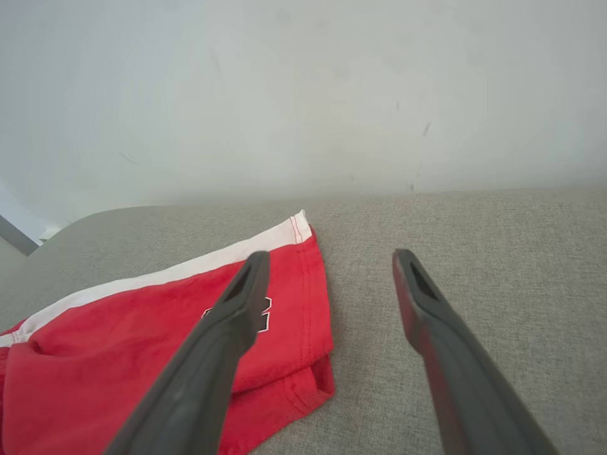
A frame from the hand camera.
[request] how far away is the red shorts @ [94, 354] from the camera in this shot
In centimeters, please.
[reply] Close to 20.8 cm.
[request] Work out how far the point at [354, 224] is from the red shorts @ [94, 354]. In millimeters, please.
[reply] 195 mm
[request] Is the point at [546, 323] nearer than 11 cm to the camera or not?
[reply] no
